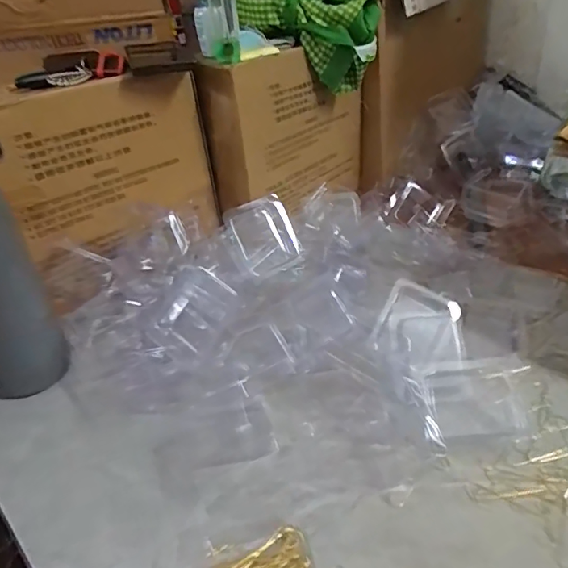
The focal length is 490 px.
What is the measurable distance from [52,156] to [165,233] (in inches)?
6.40

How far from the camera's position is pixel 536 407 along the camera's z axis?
46.3 cm

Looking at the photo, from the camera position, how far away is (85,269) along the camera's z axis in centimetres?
63.3

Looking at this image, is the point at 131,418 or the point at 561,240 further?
the point at 561,240

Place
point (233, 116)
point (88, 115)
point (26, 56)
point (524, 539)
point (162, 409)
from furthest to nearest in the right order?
point (26, 56) → point (233, 116) → point (88, 115) → point (162, 409) → point (524, 539)

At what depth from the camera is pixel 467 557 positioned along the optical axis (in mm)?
367

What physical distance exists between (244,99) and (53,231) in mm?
288

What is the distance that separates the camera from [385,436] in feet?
1.500

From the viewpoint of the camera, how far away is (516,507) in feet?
1.280

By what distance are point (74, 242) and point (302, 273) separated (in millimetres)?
285

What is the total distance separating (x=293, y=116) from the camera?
0.703 meters

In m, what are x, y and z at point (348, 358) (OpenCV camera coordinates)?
(0.068, 0.076, 0.509)

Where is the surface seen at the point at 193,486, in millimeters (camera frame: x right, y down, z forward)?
(-77, 172, 443)

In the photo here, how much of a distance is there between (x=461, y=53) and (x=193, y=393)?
0.789 m

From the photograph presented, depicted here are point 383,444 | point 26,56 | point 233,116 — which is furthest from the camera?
point 26,56

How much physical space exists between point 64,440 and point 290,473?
0.224 metres

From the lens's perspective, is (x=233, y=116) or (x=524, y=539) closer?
(x=524, y=539)

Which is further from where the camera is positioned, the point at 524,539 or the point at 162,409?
the point at 162,409

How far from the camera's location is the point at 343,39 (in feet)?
2.132

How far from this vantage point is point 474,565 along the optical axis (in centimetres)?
36.2

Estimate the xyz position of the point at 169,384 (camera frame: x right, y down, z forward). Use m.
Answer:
(-0.116, 0.101, 0.518)

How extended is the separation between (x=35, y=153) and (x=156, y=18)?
370 mm

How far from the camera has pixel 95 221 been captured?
629 millimetres
